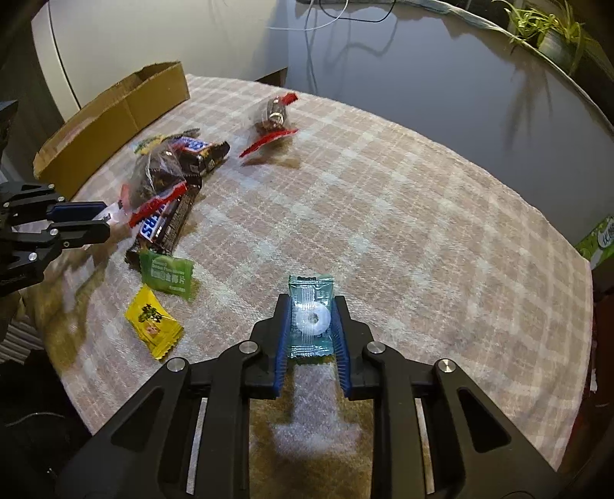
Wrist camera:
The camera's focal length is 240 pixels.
Operator: Am I right that the surface at (360,292) is closer to the camera than the pink plaid tablecloth at (403,230), or not? Reply YES or NO.
Robot: YES.
Operator: Tell me the distance from the viewpoint to the teal mint packet at (310,318). (Unit: millimetres) Leave out the unit.
Robot: 117
Operator: Distance of the surface at (344,207) from the lens (millimetres)? Leave out the unit.
Robot: 169
Operator: Please tell me whether the surface at (144,398) or the surface at (452,135) is farther from the camera.
Robot: surface at (452,135)
Operator: Where along the depth axis is the surface at (218,108), counting from the camera (millimetres)? Leave out the unit.
Robot: 248
Operator: How much farther from the camera is the surface at (226,278) than the surface at (269,372) (millimetres)? Leave out the unit.
Robot: 70
